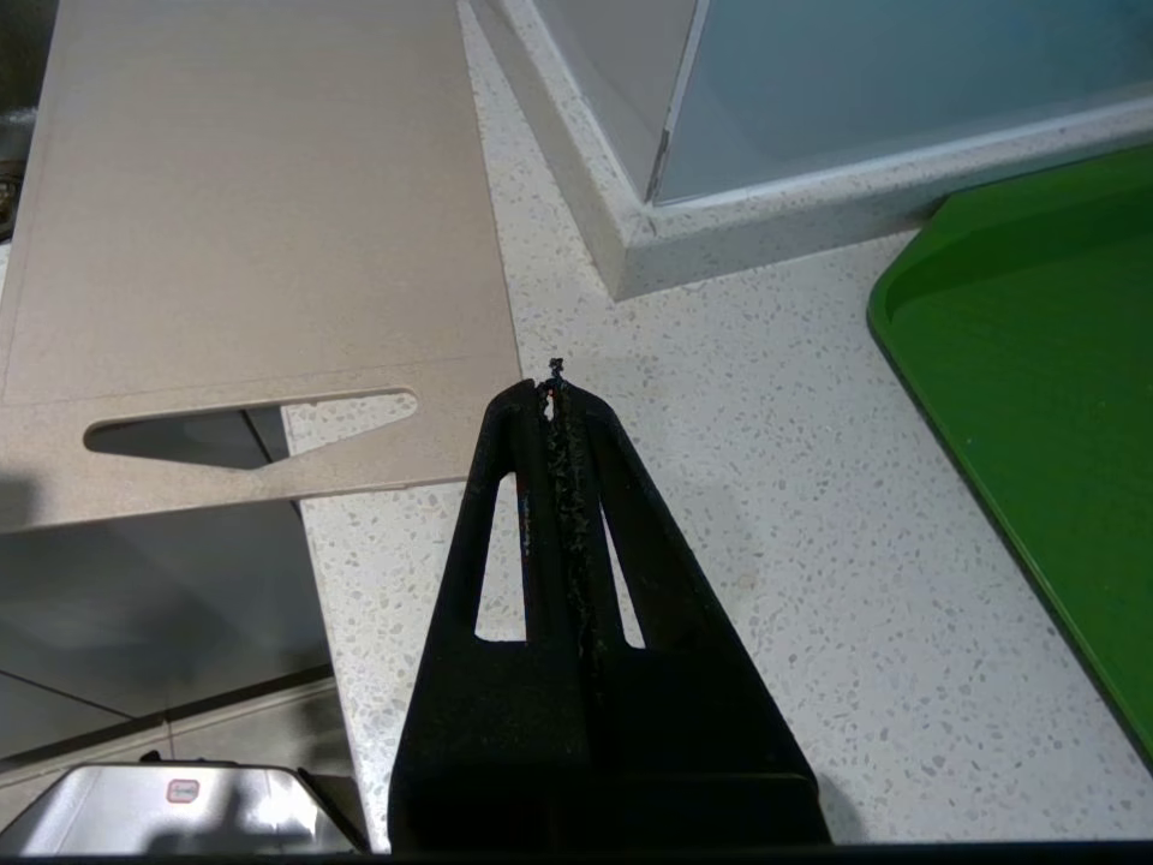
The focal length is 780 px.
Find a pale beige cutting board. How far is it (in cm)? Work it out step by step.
Pixel: (255, 268)
Edges: (10, 266), (500, 266)
Size in pixels = 500 - 10 = 490 px
True size ~ 24.5 cm
Distance = focal length * true size / size in pixels = 780 * 24.5 / 490 = 39.0 cm
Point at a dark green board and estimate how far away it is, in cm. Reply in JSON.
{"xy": [1055, 302], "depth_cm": 37.4}
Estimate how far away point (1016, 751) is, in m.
0.284
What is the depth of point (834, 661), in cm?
29.9
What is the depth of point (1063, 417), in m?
0.346
